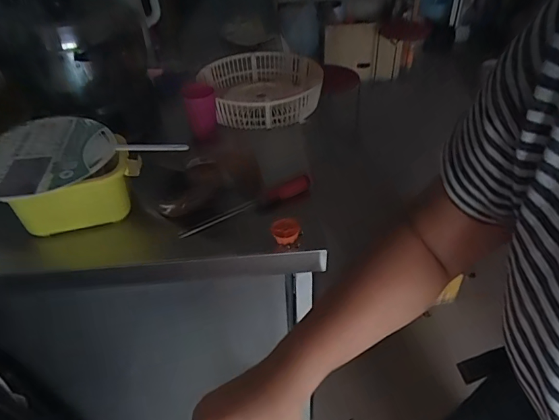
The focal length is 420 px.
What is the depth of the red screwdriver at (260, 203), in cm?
69.1
